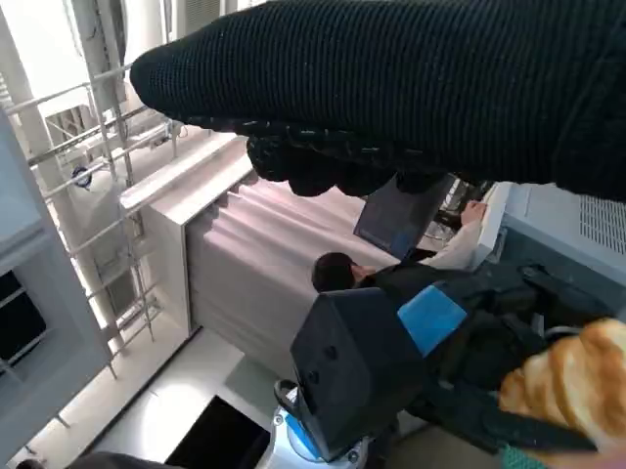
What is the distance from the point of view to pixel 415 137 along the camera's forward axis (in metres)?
0.074

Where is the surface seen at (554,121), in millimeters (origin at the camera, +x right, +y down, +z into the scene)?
(40, -18, 64)

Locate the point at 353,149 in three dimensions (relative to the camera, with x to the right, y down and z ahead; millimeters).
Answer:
(9, -17, 81)

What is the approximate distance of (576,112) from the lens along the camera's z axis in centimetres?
6.1

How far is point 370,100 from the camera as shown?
0.074 meters

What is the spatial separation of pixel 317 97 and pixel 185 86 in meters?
0.030

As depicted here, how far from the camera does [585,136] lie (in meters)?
0.062

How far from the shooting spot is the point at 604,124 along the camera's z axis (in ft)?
0.197

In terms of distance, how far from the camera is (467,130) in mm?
70

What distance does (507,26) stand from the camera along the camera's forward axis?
0.064 metres

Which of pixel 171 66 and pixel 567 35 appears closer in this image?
pixel 567 35

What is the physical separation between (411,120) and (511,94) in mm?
17

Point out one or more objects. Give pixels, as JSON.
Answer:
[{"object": "roll", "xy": [572, 375]}, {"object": "person", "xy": [337, 269]}]

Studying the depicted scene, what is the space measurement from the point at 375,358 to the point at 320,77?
111 mm

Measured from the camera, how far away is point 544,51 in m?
0.062
